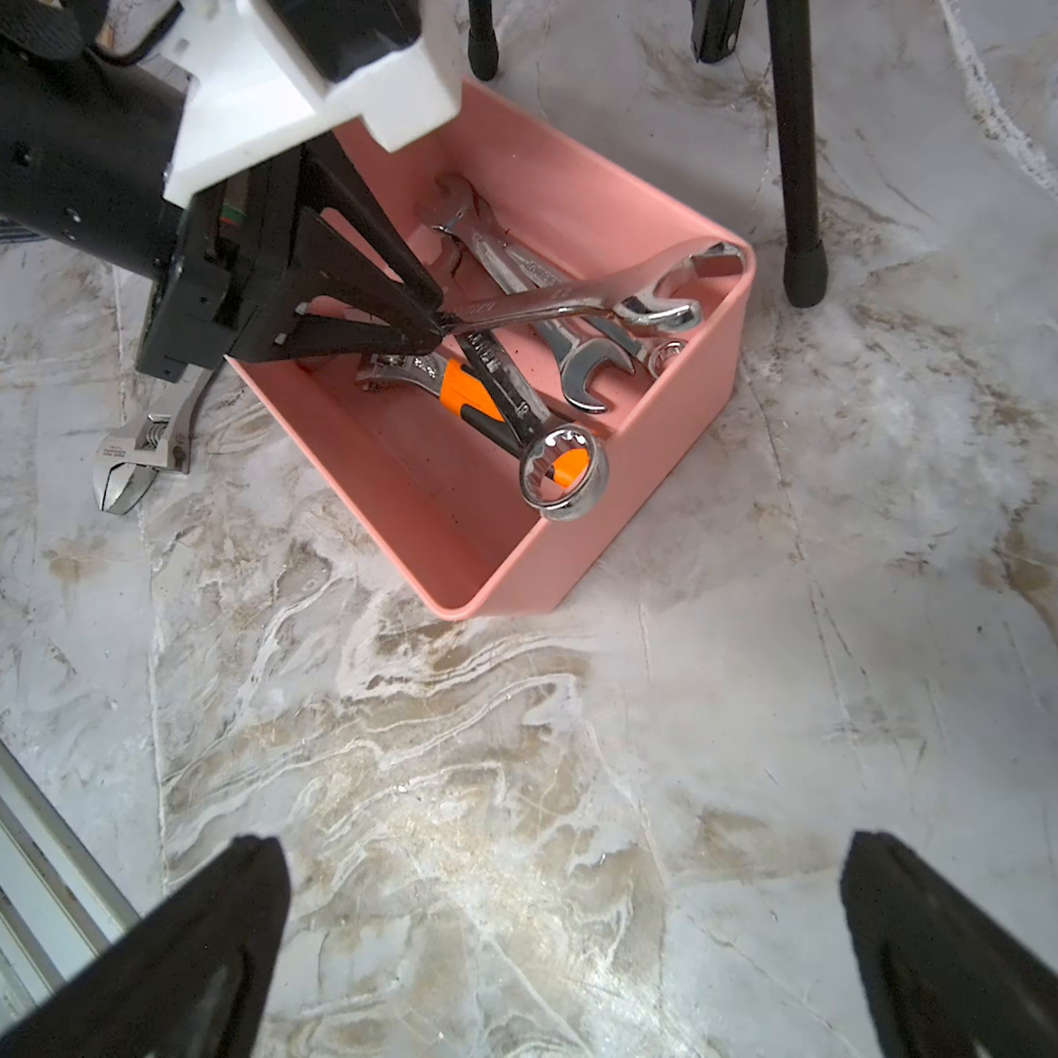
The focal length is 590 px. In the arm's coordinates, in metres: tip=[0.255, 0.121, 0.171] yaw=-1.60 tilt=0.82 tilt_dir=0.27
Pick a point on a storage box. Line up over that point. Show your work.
Storage box: pixel (419, 475)
Spot straight below the gripper: (694, 785)
Gap right in the picture ≈ -0.132 m
Gap up in the picture ≈ 0.138 m
Picture right, in the arm's axes = (cos(yaw), sin(yaw)) = (cos(-1.60), sin(-1.60)) = (-0.029, -1.000)
Picture up, in the arm's axes = (-sin(yaw), cos(yaw)) = (1.000, -0.029)
Move = gap right × picture right + gap up × picture up = -0.132 × (-0.029, -1.000) + 0.138 × (1.000, -0.029) = (0.142, 0.128) m
New position = tip + move = (0.255, 0.121) + (0.142, 0.128) = (0.397, 0.249) m
Distance to move = √(0.142² + 0.128²) = 0.191 m
Lined up to begin with (within 0.02 m)? 0.191 ≥ 0.02, so no
